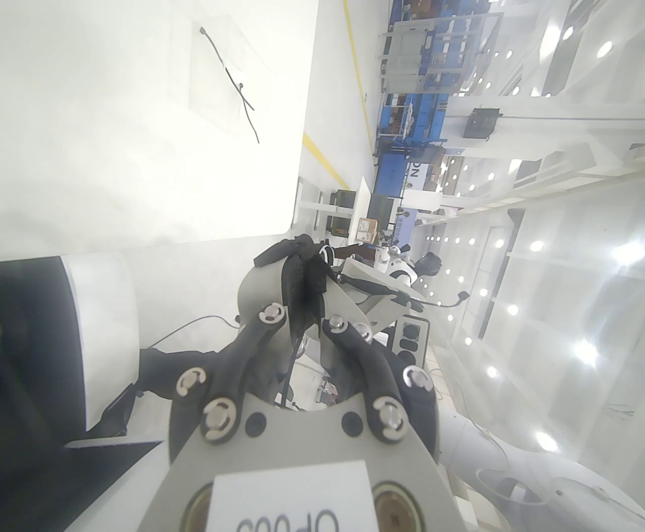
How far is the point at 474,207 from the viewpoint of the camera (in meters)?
5.71

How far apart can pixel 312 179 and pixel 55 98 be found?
2.43 meters

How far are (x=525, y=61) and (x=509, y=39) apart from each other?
54.1cm

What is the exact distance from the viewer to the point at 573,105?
407.2 cm

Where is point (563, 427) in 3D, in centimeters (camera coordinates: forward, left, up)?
(347.9, -393.0, -253.6)

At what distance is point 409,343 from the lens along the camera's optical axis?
0.23 m

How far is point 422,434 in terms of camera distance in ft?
0.21

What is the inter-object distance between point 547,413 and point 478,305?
2239mm

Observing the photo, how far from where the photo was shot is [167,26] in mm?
224

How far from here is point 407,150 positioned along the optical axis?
17.311ft

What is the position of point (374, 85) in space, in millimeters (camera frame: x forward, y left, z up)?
(4069, -1158, 3232)

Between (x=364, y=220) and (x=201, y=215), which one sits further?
(x=364, y=220)

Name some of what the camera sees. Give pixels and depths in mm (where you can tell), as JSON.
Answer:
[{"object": "zip ties", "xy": [229, 76]}, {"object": "counter", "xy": [101, 151], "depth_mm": 196}]

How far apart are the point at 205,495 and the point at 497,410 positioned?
6374mm

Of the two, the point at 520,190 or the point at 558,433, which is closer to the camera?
the point at 558,433

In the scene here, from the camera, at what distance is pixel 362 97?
3.55 metres

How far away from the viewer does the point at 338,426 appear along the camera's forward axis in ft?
0.20

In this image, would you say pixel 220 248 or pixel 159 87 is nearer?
pixel 159 87
